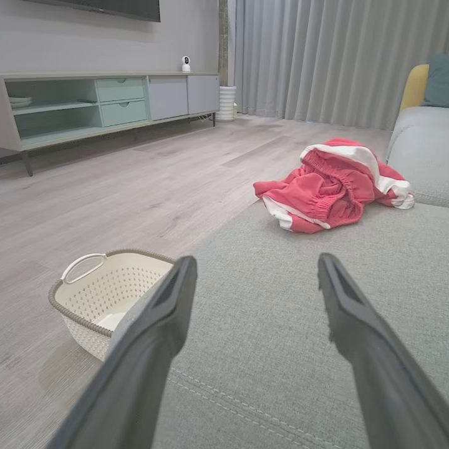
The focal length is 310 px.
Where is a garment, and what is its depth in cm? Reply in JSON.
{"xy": [315, 201], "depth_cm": 39.8}
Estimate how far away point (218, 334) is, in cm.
27.4
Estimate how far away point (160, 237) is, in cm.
112.1
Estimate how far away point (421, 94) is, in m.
2.490
